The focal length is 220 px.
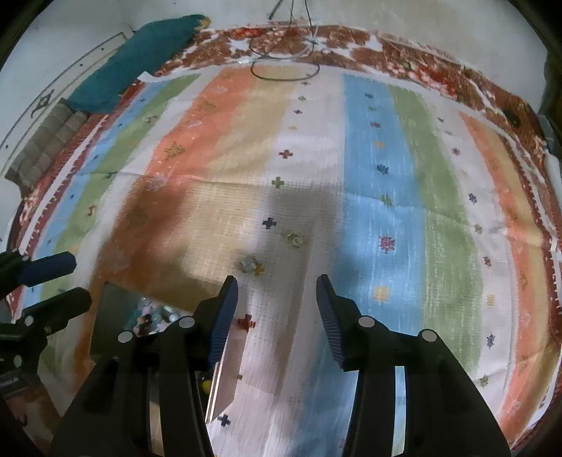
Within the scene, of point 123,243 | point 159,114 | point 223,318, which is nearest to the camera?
point 223,318

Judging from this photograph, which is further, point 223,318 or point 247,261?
point 247,261

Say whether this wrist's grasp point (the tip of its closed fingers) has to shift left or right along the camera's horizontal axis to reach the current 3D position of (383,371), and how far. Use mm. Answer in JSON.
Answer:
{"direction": "right", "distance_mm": 31}

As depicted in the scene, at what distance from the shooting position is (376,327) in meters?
0.073

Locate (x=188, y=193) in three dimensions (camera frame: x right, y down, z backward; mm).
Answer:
(-126, -50, -274)

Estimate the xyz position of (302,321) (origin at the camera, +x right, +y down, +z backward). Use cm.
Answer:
(2.1, 8.9, -19.6)

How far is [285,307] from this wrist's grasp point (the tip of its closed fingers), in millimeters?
85

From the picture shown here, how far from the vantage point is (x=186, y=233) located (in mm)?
247

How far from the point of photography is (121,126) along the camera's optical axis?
39.0 cm

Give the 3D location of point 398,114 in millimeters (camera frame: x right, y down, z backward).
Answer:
(238, -235, -343)

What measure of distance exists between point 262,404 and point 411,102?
0.605m

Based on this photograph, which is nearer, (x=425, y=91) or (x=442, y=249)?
(x=442, y=249)

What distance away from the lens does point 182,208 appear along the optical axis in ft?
0.866

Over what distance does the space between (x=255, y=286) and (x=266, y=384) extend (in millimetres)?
103

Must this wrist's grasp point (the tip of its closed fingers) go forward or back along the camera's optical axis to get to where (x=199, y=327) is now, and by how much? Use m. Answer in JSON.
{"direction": "back", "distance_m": 0.053}

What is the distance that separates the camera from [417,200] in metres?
0.249

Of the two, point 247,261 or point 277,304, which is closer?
point 277,304

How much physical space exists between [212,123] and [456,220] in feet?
1.406

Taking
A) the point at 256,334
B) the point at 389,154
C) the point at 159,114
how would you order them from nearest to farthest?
the point at 256,334
the point at 389,154
the point at 159,114

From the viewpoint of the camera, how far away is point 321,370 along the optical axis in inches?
6.77

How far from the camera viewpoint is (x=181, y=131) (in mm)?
336

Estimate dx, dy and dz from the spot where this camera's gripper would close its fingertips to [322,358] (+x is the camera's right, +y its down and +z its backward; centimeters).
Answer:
(3.9, 8.5, -4.8)

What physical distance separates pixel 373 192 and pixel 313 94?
25.7 centimetres

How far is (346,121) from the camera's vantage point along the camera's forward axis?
32.7cm

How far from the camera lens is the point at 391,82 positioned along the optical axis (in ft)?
1.353

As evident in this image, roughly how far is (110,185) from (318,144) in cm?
36.2

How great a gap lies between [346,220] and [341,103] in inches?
10.23
